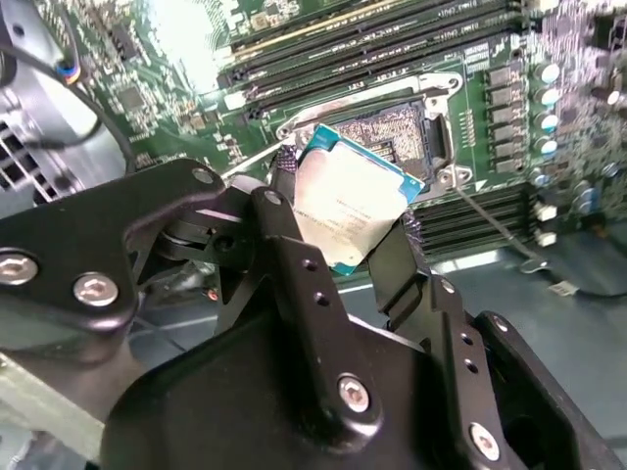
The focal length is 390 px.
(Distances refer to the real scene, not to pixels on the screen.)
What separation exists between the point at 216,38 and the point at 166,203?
142 millimetres

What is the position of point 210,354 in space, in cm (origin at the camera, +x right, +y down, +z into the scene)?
(-1.7, 2.0, 6.4)

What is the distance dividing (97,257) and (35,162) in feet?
0.757

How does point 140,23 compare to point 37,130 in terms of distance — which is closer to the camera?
point 140,23

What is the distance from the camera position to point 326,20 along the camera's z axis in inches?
7.31

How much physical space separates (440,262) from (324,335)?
218 mm

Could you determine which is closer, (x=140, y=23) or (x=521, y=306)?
(x=140, y=23)

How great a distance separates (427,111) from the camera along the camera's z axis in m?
0.208

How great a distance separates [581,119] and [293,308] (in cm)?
21.8

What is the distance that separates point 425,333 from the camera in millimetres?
101

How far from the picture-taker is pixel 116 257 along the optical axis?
0.222ft

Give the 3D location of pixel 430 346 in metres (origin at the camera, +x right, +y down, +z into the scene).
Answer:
(0.029, 0.028, 0.095)

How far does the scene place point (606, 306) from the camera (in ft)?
0.682

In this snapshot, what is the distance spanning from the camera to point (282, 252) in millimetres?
86

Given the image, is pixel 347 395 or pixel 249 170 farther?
pixel 249 170

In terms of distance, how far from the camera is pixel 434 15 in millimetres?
183

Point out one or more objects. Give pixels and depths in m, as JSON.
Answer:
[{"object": "cpu", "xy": [348, 201], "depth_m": 0.144}, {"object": "thin locking lever", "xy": [499, 226], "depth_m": 0.249}]

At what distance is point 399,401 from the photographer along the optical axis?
7.3 centimetres
